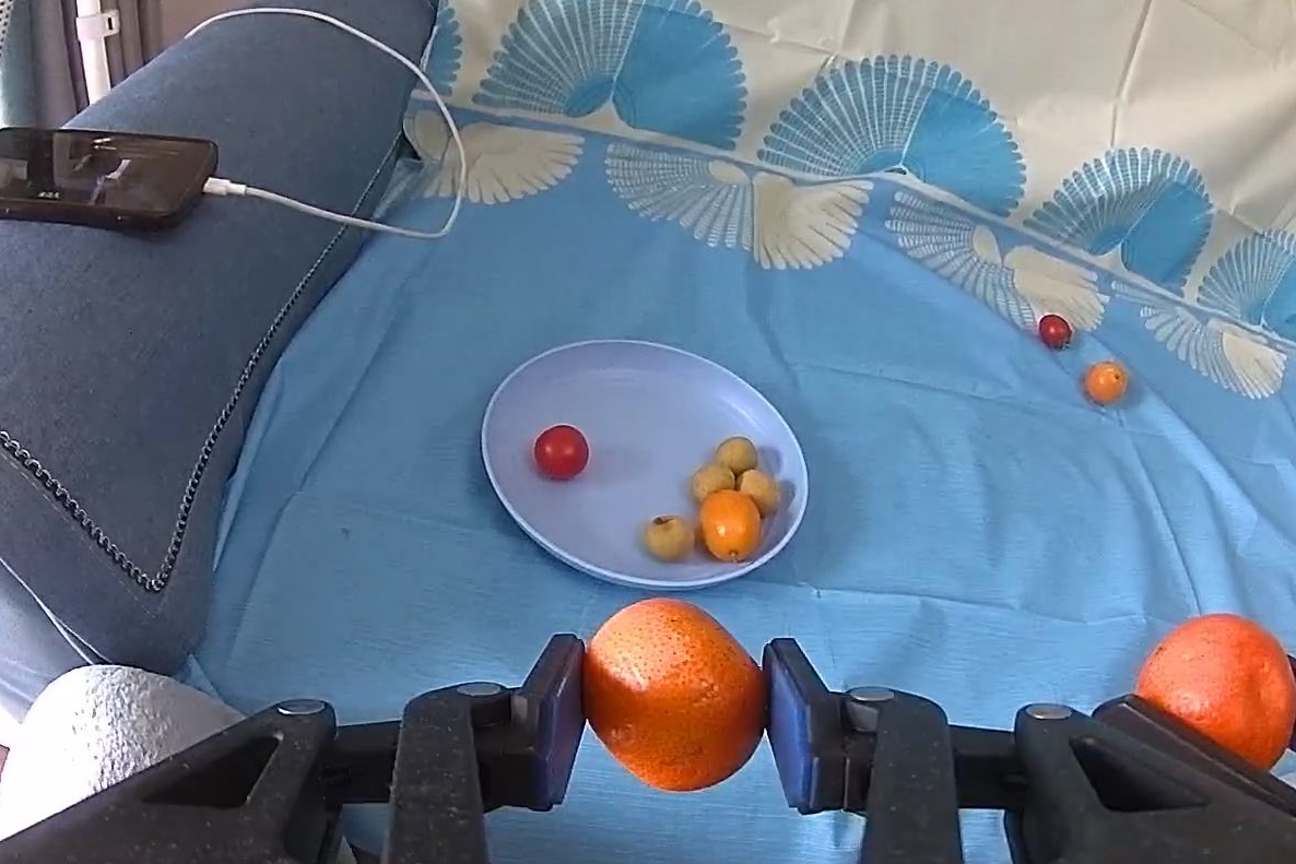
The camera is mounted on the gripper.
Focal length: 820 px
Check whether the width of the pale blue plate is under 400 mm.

Yes

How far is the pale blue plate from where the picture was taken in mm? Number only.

506

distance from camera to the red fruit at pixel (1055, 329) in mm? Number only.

668

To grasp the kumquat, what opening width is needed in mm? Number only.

36

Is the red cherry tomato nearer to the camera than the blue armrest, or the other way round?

blue armrest

